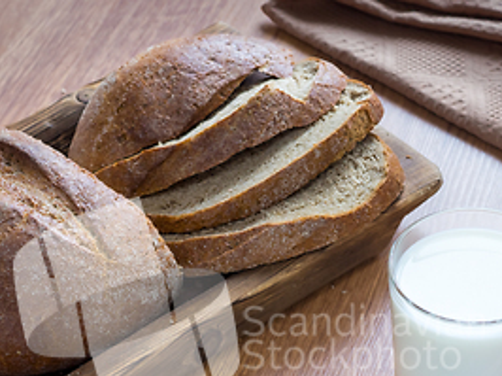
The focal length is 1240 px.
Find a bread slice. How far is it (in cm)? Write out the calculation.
Pixel: (231, 129)
Edges: (112, 188), (342, 74)
Span in the image = sqrt((342 - 112)**2 + (188 - 74)**2) = 257 px
Physical span ~ 13.6 cm
Depth = focal length * physical span / span in the image = 1240 * 13.6 / 257 = 65.6 cm
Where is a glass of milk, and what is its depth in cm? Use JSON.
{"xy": [470, 324], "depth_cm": 52.6}
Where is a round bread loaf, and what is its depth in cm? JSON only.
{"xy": [8, 256], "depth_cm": 58.6}
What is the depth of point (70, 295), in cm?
59.4
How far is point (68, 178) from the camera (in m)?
0.62
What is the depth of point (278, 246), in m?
0.64
